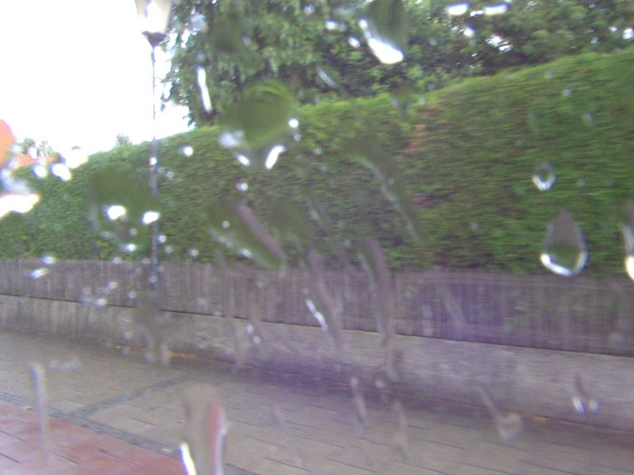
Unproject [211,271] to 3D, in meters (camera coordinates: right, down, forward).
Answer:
(-1.16, 0.36, 5.77)

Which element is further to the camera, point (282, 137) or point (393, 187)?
point (282, 137)

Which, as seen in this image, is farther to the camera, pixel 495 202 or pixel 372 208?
pixel 372 208

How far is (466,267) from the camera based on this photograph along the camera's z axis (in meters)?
3.98

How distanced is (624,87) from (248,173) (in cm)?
345

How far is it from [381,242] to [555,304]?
1503 millimetres

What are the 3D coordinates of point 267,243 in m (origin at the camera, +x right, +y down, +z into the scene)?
(-0.50, 0.06, 5.23)

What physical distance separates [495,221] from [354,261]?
134 centimetres

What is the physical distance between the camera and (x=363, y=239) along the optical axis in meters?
4.47

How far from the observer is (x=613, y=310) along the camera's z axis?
11.0 feet

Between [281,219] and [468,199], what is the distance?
193 cm

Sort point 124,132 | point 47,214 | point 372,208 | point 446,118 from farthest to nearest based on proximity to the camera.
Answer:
point 124,132, point 47,214, point 372,208, point 446,118

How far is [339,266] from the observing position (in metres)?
4.69

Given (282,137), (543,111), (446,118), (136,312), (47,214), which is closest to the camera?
(543,111)

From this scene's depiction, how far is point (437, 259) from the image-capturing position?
411 cm

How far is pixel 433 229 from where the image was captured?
13.5ft

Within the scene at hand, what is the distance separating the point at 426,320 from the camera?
14.2ft

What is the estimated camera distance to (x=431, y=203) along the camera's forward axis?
419 centimetres

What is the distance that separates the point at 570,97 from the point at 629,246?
42.3 inches

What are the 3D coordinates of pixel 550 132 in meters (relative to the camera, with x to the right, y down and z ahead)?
(1.67, -0.73, 3.53)

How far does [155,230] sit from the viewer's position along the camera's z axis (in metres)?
6.12

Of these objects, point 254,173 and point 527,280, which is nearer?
point 527,280

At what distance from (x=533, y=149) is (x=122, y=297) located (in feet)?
17.6
